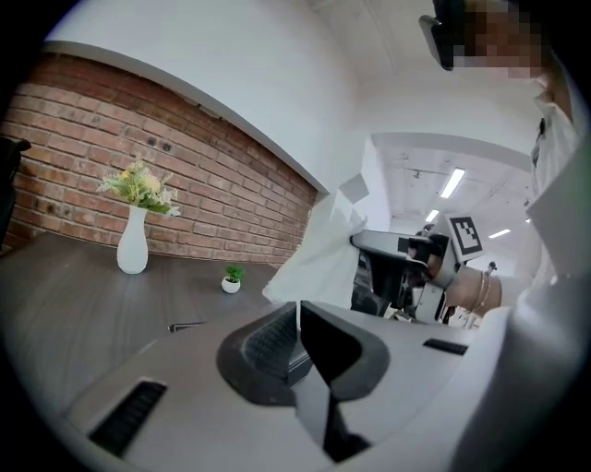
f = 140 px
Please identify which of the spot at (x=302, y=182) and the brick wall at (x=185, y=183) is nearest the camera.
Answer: the brick wall at (x=185, y=183)
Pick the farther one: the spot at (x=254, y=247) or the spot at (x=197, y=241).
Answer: the spot at (x=254, y=247)
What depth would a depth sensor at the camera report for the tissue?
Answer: 7 inches
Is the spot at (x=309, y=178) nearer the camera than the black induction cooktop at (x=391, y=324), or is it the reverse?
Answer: black induction cooktop not visible
